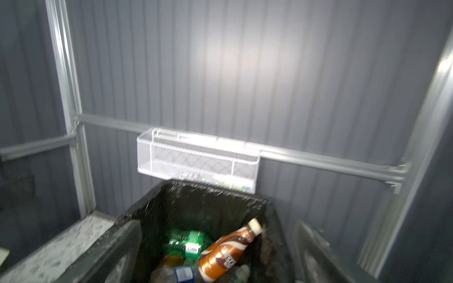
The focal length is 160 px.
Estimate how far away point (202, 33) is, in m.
0.493
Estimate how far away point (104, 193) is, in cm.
80.8
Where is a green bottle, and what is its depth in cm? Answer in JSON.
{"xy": [191, 242], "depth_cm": 41.0}
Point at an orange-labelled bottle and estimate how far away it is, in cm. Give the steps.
Pixel: (220, 255)
Endpoints: (199, 273), (260, 225)
Span in pixels = √((260 - 199)² + (273 - 225)²) = 78 px
Real span ≈ 16.7 cm
Depth = focal length · real span / span in pixels = 160 · 16.7 / 78 = 34.3 cm
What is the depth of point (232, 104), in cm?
52.2
